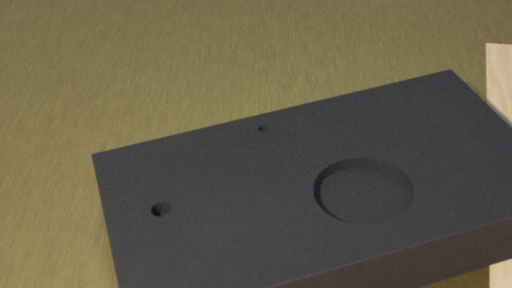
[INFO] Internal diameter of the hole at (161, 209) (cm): 0.8 cm
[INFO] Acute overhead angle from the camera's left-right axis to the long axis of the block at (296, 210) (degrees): 18°
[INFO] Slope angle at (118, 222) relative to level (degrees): 0°
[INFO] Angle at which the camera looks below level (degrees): 38°
